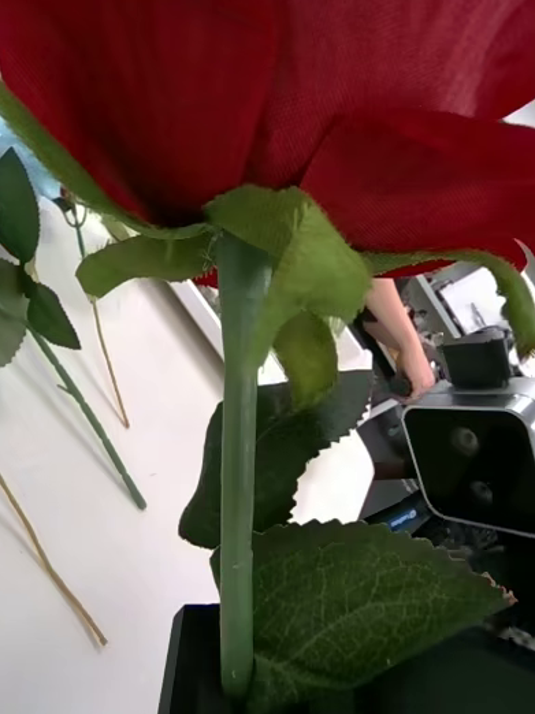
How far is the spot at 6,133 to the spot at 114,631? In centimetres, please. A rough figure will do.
35 centimetres.
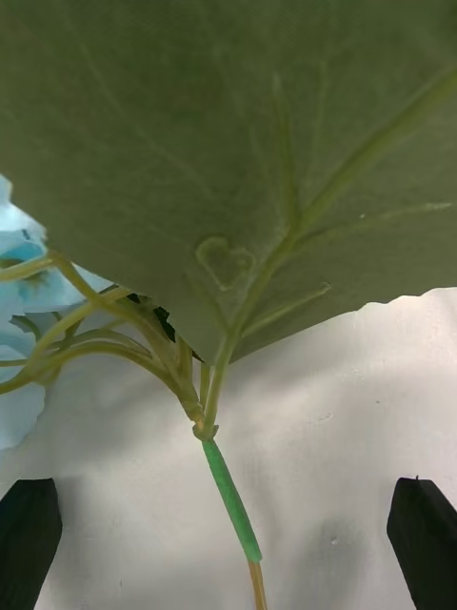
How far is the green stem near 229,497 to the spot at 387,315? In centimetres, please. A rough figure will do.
8 centimetres.
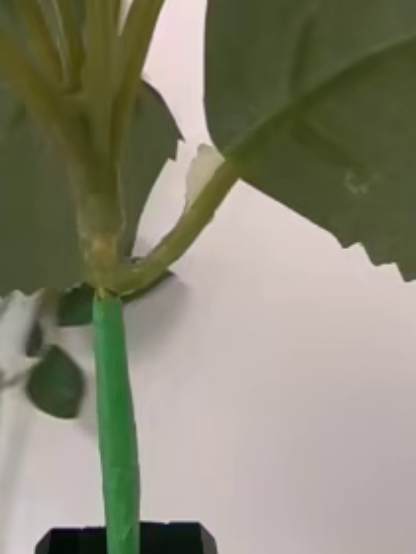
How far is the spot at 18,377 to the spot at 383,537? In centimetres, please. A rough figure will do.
21 centimetres.
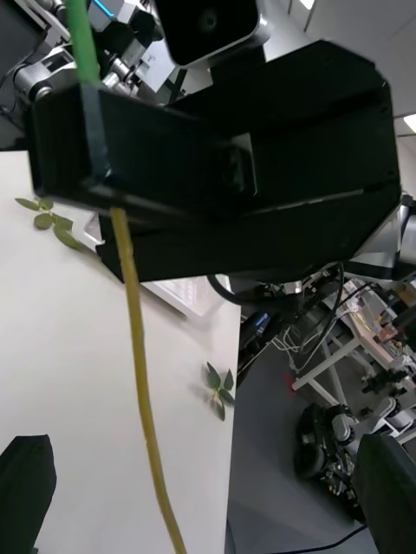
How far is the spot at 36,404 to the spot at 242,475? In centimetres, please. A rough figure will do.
161 centimetres.
